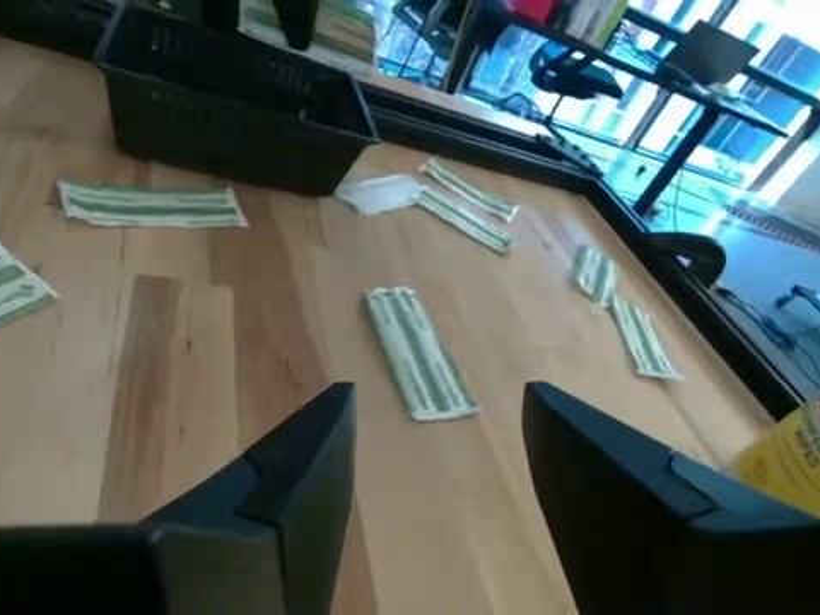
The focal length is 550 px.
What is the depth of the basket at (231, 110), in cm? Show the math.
Real size ≈ 14.2 cm
Opposite edges: (106, 74), (369, 144)
Apparent size = √((369 - 106)² + (144 - 74)²) = 272 px
Distance = focal length × real size / apparent size = 550 × 14.2 / 272 = 28.7 cm
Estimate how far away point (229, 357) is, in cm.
23.6
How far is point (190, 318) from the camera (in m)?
0.244
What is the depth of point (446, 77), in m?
2.495
